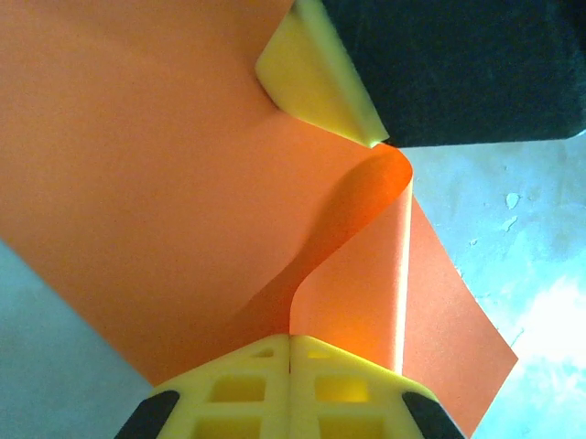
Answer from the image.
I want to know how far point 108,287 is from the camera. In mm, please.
82 millimetres
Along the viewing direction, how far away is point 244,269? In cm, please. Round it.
10 centimetres
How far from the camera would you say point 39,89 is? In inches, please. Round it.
3 inches
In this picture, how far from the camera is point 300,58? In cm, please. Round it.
7 centimetres
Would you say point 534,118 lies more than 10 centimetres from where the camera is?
no
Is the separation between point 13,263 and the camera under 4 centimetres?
no
